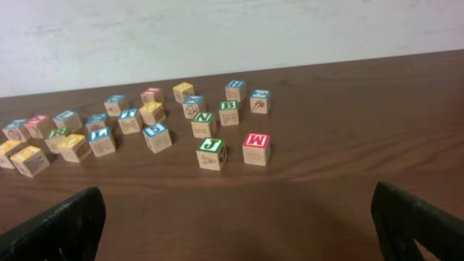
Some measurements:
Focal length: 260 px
(1) Compute the distance along the gripper's forward axis from the finger tips to the tan cube near (29, 160). Report lengths in inches.
Solution: The tan cube near (29, 160): 9 inches.
(2) What advance is still needed to bring the fingertips level with the blue-faced cube near (260, 97) in inches?
Solution: Something like 13 inches.
(3) How far do I need to slide sideways to line up with the tan cube near (29, 160) in inches?
Solution: 11 inches left, more or less.
